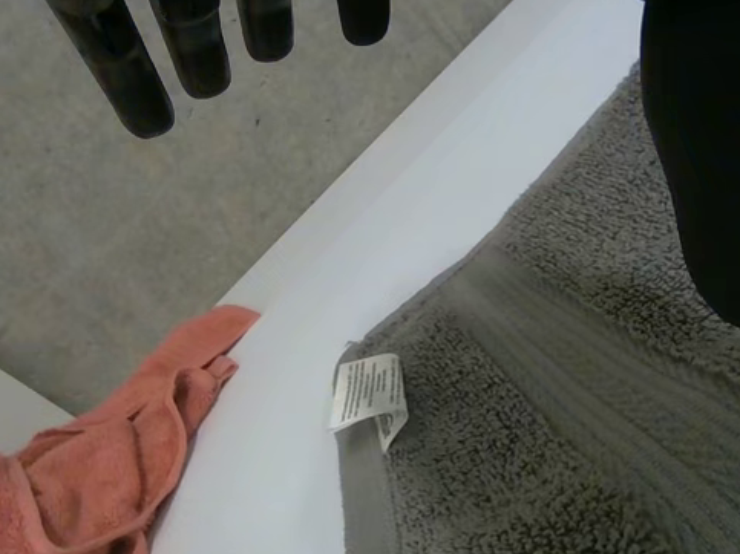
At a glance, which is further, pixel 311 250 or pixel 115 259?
pixel 115 259

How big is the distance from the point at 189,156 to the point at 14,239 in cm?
18.5

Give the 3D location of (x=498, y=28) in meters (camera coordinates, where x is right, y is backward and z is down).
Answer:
(0.129, -0.593, -0.249)

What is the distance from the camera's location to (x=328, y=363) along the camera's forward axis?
332mm

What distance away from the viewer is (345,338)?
0.34 meters

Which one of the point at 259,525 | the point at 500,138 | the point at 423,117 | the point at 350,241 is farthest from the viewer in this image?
the point at 423,117

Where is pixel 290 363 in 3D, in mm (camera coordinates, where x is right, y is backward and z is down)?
(-49, -370, 53)

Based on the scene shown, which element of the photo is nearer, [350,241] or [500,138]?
[500,138]

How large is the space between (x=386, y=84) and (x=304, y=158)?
0.12m

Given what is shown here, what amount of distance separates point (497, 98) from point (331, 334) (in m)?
0.22

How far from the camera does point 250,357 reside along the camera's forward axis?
42.9 centimetres

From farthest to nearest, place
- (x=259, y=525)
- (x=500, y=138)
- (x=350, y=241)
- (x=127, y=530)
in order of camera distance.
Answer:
1. (x=350, y=241)
2. (x=500, y=138)
3. (x=127, y=530)
4. (x=259, y=525)

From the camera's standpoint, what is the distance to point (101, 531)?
1.053 ft

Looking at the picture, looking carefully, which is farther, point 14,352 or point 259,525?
point 14,352

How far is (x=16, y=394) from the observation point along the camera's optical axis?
0.59 metres

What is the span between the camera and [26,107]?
1.832ft

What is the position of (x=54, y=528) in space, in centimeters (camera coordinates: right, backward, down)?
(-16.2, -31.3, 13.0)

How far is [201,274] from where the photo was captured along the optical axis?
2.103 ft

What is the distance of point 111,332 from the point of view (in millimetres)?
634

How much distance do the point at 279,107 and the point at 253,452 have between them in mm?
395

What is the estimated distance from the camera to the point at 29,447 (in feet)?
1.35

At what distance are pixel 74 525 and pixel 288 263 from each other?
0.28 meters

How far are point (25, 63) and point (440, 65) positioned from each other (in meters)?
0.40
